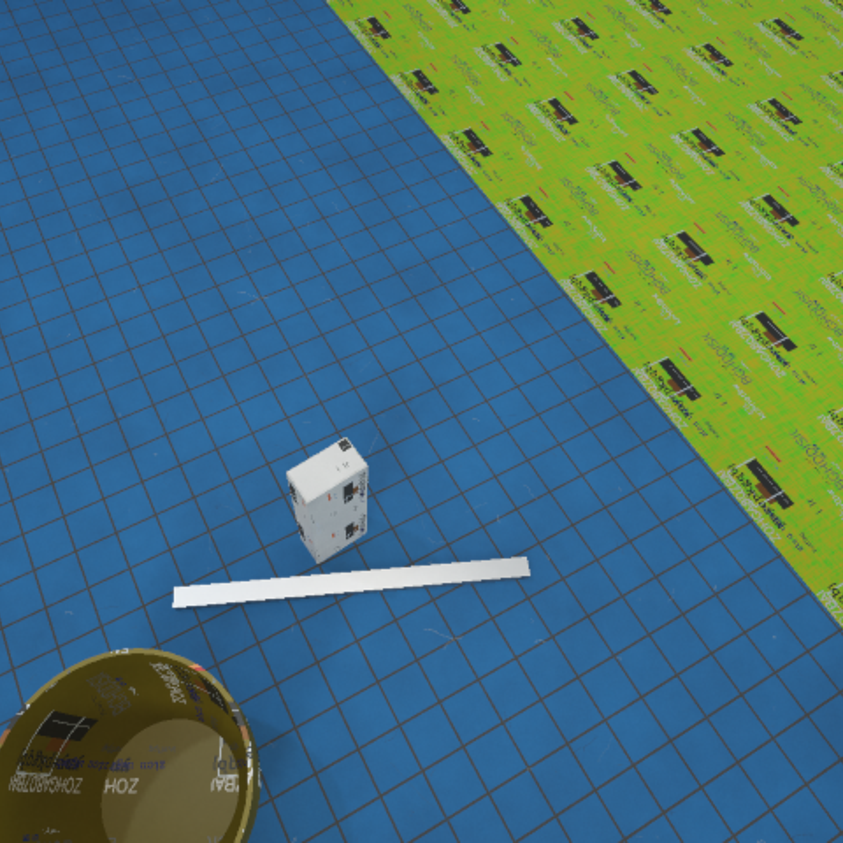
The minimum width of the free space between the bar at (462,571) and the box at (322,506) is 0.8 centimetres.
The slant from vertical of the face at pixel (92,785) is 24°.
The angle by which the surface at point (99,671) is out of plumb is 2°.
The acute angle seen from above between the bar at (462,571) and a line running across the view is 7°.
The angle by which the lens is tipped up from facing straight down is 29°.
